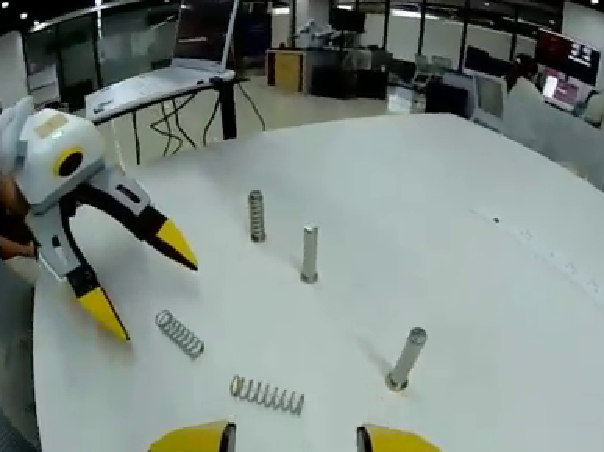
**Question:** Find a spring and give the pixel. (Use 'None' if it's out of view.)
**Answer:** (269, 396)

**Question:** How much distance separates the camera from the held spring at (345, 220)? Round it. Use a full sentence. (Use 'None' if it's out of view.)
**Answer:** None

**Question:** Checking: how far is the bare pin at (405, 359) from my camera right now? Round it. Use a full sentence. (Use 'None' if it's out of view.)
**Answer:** The bare pin at (405, 359) has a depth from the camera of 19cm.

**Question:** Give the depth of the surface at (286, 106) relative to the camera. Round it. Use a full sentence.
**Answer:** The surface at (286, 106) lies at roughly 411cm from the camera.

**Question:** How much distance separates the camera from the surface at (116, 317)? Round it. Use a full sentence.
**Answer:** Looking through the camera, the surface at (116, 317) is about 22cm away.

